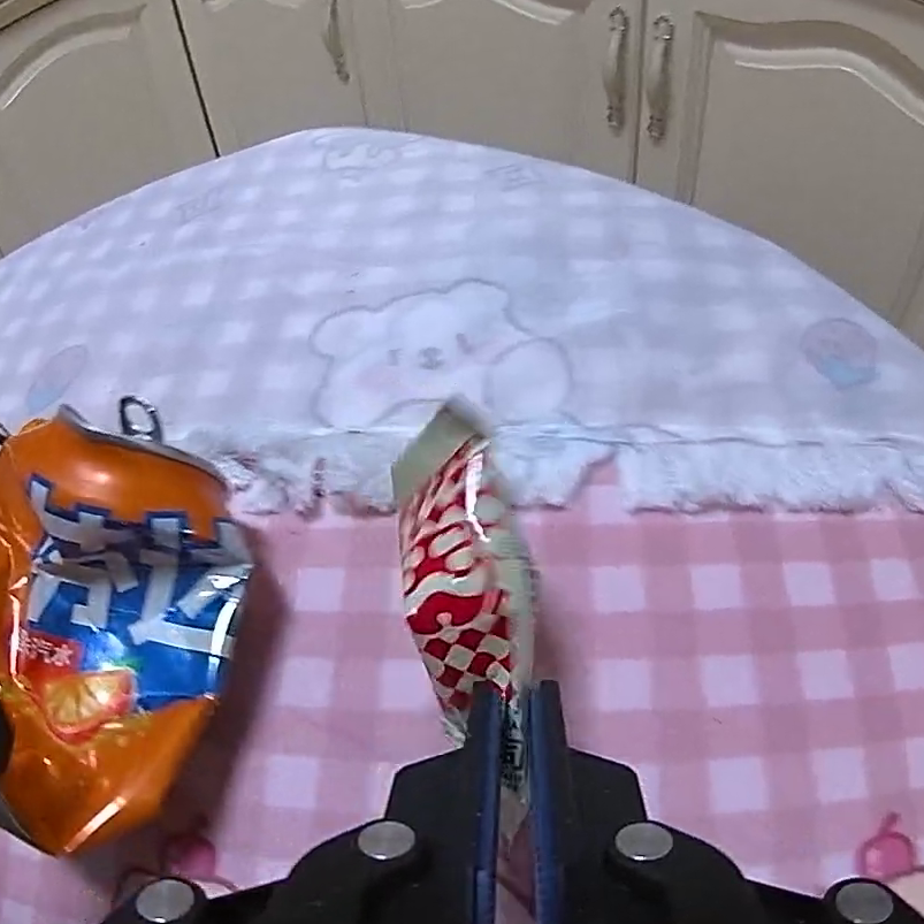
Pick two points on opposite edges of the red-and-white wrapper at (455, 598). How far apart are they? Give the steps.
Real size ≈ 2.4 cm
Opposite edges: (405, 603), (533, 591)
Apparent size = √((533 − 405)² + (603 − 591)²) = 129 px
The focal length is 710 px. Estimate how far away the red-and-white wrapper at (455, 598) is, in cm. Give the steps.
Depth = focal length × real size ÷ apparent size = 710 × 2.4 ÷ 129 = 13.2 cm
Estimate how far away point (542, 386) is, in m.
0.203
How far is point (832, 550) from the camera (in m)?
0.170
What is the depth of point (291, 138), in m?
0.308
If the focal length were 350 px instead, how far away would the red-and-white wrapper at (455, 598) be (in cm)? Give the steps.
Depth = focal length × real size ÷ apparent size = 350 × 2.4 ÷ 129 = 6.5 cm
